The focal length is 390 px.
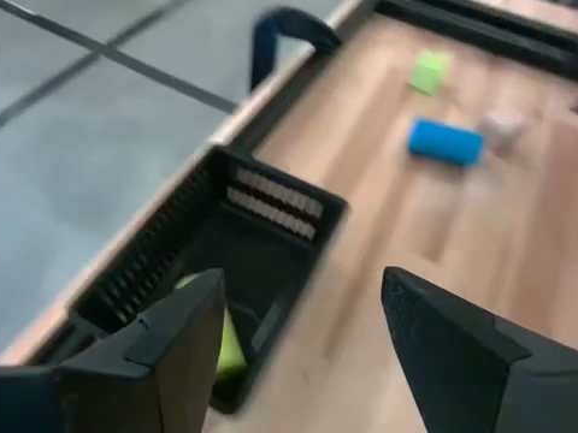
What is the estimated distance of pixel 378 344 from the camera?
0.273 meters

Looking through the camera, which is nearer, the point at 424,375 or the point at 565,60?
the point at 424,375

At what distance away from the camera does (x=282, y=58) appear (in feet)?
1.509

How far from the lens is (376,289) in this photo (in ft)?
0.975

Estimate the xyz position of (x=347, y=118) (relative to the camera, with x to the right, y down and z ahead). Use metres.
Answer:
(0.060, -0.101, 0.405)

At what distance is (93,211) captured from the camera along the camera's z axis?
1322 millimetres

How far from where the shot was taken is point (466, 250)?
325 mm

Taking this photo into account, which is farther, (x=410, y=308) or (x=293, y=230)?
(x=293, y=230)

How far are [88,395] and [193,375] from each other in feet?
0.125

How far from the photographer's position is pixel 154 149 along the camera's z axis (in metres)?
1.511

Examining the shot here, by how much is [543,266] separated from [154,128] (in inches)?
59.86

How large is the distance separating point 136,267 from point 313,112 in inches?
9.57

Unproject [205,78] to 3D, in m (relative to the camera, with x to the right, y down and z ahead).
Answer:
(-0.389, -0.639, 1.795)

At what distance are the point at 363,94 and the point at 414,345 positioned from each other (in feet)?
1.258

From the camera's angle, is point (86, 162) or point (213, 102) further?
point (213, 102)

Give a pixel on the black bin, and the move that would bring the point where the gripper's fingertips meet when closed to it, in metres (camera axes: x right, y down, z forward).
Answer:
[201,260], offset (-0.072, 0.013, 0.184)

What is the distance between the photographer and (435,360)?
80 mm

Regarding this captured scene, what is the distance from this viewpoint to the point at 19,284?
1.146 metres
